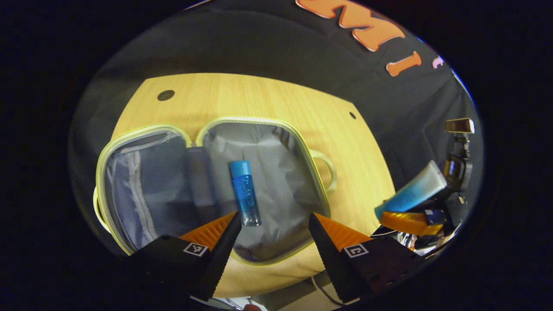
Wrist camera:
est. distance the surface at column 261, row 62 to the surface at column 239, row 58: 0.069 m
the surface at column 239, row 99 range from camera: 0.353 m
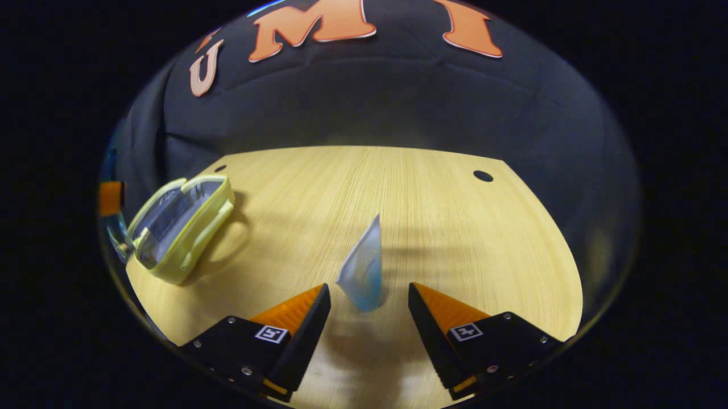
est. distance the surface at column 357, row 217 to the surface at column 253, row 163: 0.455 m
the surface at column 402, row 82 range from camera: 0.347 m
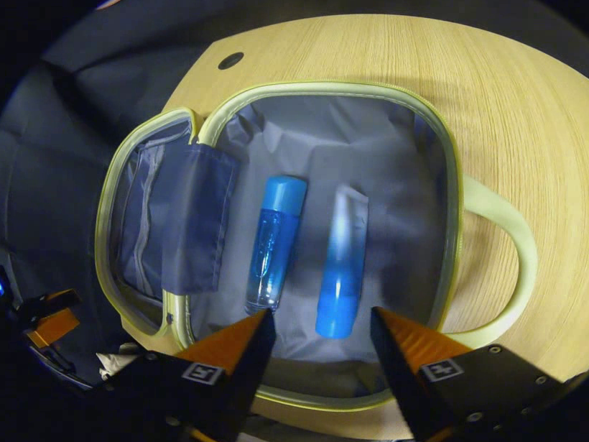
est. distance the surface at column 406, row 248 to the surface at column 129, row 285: 0.378 m
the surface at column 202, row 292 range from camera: 0.209 m
